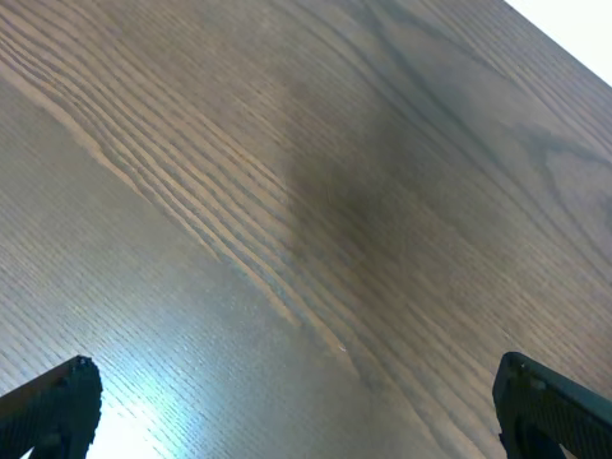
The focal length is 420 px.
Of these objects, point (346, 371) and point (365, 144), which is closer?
point (346, 371)

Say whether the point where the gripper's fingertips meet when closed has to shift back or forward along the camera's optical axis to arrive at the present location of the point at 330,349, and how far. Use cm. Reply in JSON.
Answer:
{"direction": "forward", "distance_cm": 21.7}

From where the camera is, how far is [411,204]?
13.50 inches

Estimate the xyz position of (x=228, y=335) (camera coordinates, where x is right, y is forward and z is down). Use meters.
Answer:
(-0.057, 0.303, 0.079)

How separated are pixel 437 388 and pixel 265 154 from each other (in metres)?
0.225

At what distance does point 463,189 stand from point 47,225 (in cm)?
32.9

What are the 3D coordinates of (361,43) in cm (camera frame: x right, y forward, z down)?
(4.8, 36.3, -16.2)

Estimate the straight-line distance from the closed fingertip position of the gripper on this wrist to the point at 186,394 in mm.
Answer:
228

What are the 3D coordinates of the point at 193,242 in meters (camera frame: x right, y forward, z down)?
(-0.086, 0.311, 0.010)

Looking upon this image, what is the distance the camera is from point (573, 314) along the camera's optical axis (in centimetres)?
34.7

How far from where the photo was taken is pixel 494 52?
381mm

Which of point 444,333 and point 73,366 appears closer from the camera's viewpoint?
point 73,366

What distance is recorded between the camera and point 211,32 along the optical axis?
344 millimetres

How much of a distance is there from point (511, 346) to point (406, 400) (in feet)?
0.320

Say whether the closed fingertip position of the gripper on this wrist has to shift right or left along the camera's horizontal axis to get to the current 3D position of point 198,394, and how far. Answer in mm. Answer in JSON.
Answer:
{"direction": "left", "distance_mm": 72}

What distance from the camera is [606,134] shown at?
38.2cm

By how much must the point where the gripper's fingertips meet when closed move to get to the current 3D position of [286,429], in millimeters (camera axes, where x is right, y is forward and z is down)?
(-9, 203, 110)

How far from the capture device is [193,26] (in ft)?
1.126

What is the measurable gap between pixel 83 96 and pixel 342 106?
20.9 centimetres

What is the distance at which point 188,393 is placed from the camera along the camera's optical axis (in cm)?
29.2

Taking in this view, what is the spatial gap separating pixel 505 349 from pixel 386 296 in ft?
0.343

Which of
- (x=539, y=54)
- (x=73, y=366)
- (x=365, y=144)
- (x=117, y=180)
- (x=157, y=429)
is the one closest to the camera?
(x=73, y=366)

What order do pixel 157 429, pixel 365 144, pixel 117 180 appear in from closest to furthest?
1. pixel 157 429
2. pixel 117 180
3. pixel 365 144

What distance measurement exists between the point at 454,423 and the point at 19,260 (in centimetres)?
34.5

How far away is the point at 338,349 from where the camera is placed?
31.3cm

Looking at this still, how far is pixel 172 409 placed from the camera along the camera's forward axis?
288 mm
